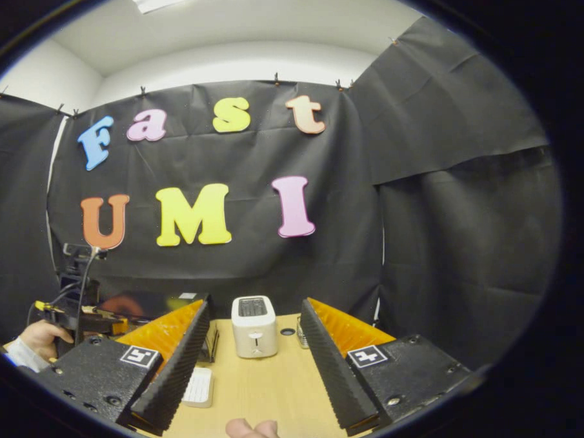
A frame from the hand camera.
Estimate, in the real 3D scene, the distance from the surface at x=259, y=232 to the surface at x=178, y=128. Give it in mm.
About 728 millimetres, straight-line.
Estimate depth: the surface at x=259, y=232. Give it in mm.
902 millimetres from the camera.
By how much does the camera's distance to the surface at x=379, y=229 exceed its distance to the surface at x=226, y=344 (mm)?
About 440 millimetres.
Compare the surface at x=178, y=128 with the surface at x=349, y=145: which one is closer to the camera?
The surface at x=178, y=128 sits closer.
